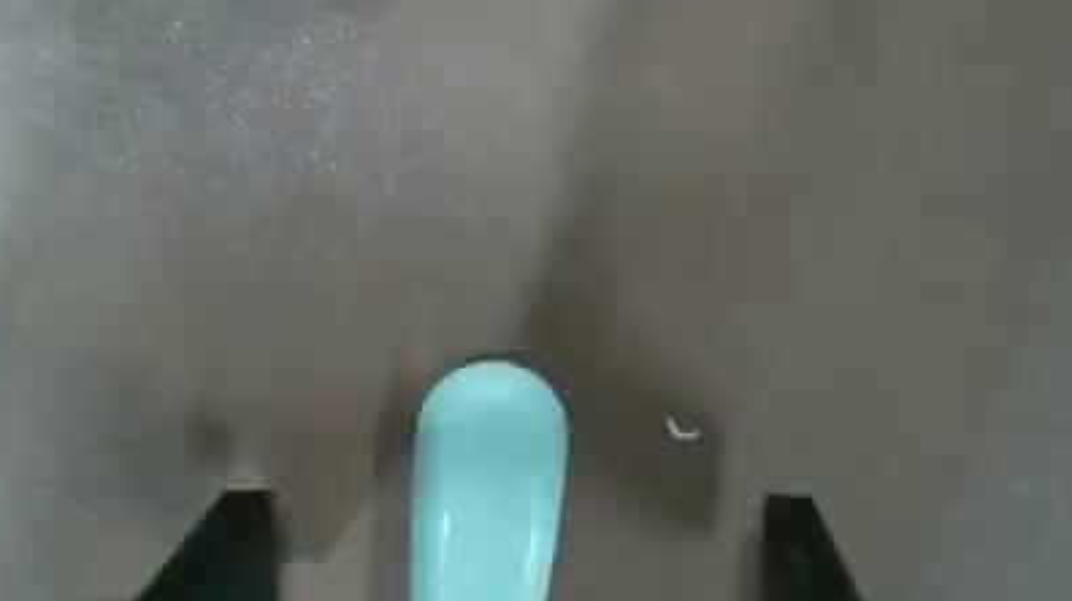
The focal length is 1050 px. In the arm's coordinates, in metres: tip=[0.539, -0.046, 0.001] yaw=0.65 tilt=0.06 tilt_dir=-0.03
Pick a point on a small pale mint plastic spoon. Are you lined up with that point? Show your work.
Small pale mint plastic spoon: pixel (488, 567)
Where the gripper would land: (522, 528)
Error right in the image ≈ -0.005 m
Error up in the image ≈ -0.002 m
Image right, in the arm's axes = (cos(yaw), sin(yaw)) = (cos(0.65), sin(0.65)) = (0.796, 0.605)
Image up, in the arm's axes = (-sin(yaw), cos(yaw)) = (-0.605, 0.796)
Move = error right * image right + error up * image up = -0.005 * (0.796, 0.605) + (-0.002) * (-0.605, 0.796) = (-0.003, -0.005) m
Target = tip + move = (0.539, -0.046) + (-0.003, -0.005) = (0.536, -0.051) m
Length of the move = sqrt((-0.003)^2 + (-0.005)^2) = 0.006 m
Lined up (within 0.02 m)? 0.006 < 0.02, so yes
